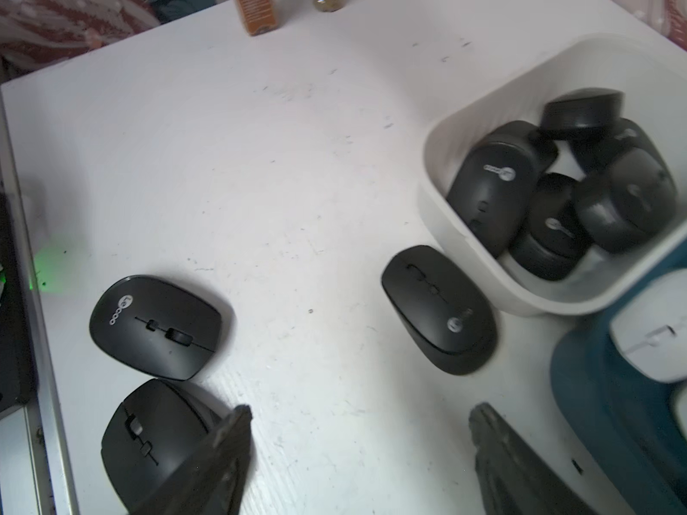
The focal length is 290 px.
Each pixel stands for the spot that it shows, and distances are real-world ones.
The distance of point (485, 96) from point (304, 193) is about 17.1cm.
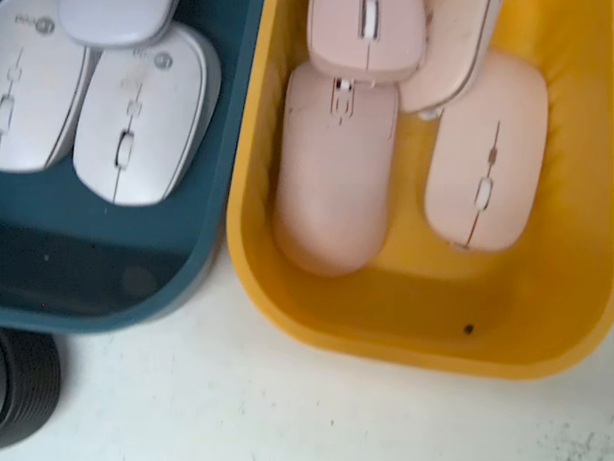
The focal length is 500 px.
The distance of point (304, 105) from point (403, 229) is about 8.0cm.
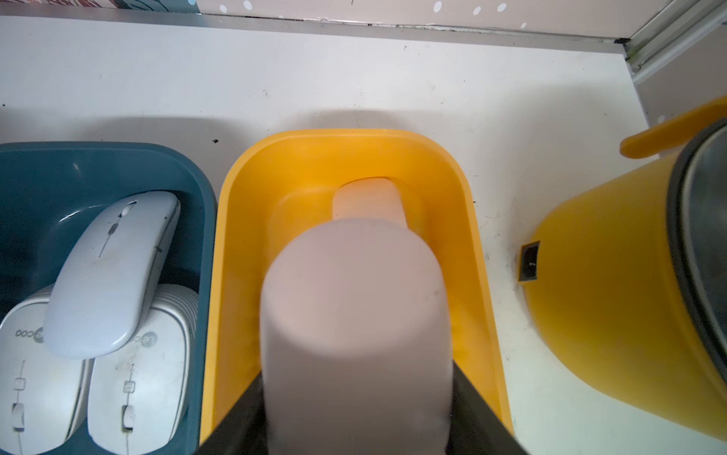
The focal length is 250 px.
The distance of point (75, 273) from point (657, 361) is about 33.2cm.
